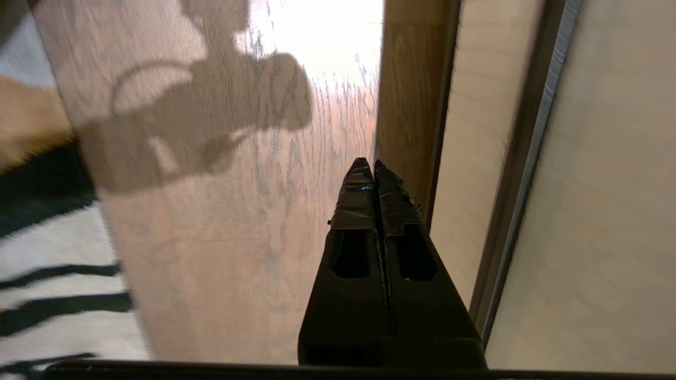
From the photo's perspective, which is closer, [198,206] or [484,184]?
[484,184]

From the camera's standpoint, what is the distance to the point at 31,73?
39.7 centimetres

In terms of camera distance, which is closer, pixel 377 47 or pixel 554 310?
pixel 554 310

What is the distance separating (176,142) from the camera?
45.7 cm

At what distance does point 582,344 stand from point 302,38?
0.412 metres

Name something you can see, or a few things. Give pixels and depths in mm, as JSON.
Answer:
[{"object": "striped rug", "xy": [53, 295], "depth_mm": 511}]

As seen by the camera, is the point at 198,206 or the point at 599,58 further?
the point at 198,206

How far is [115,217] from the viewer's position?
0.483 m

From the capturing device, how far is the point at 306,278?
1.911 ft

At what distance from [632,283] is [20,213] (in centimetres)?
64.5

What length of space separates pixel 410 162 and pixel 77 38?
455 mm

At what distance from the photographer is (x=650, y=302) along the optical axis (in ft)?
0.534

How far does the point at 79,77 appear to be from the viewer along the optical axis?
407 millimetres

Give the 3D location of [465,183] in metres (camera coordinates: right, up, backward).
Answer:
(0.127, 0.010, -0.341)

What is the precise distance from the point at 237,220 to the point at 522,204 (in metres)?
0.397

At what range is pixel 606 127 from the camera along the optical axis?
0.591ft

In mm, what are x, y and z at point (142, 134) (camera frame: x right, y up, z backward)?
(-258, 78, -446)

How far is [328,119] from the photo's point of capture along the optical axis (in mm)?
476
